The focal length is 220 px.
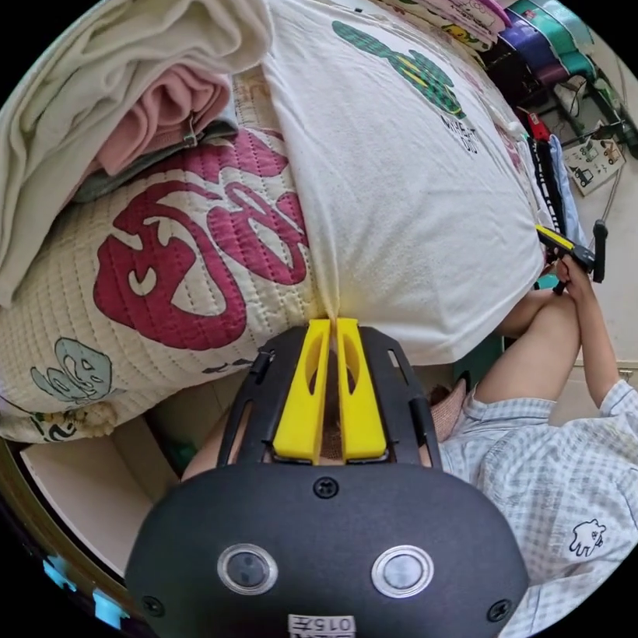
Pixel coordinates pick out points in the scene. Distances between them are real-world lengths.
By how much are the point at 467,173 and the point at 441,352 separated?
27.8 cm

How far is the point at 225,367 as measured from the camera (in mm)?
185

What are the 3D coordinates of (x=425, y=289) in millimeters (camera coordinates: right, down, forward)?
(108, -30, 206)

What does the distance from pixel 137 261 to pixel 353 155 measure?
0.678ft

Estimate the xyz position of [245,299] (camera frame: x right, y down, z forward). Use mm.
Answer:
(-54, -14, 156)

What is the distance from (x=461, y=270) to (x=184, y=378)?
0.312 meters

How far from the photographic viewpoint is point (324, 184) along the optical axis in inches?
6.45

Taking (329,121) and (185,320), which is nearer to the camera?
(185,320)

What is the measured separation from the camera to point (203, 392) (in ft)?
2.152

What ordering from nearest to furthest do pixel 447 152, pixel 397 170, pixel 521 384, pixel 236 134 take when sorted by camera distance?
pixel 236 134 → pixel 397 170 → pixel 447 152 → pixel 521 384

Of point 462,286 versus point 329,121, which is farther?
point 462,286

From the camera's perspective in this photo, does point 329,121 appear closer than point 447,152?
Yes

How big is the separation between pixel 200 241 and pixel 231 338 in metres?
0.075

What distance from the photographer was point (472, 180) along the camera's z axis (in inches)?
9.68

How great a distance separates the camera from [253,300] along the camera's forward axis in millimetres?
160

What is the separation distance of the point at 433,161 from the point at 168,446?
91.4 centimetres

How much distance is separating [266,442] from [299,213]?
0.160 meters

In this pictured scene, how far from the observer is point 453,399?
19.16 inches

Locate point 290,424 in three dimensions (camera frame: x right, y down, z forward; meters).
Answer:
(-0.010, 0.036, 0.069)

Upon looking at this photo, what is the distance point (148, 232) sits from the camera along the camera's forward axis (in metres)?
0.119

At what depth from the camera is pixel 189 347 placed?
0.476 ft

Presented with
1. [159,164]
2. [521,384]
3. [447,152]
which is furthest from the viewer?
[521,384]

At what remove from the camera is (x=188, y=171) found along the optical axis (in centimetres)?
13.6
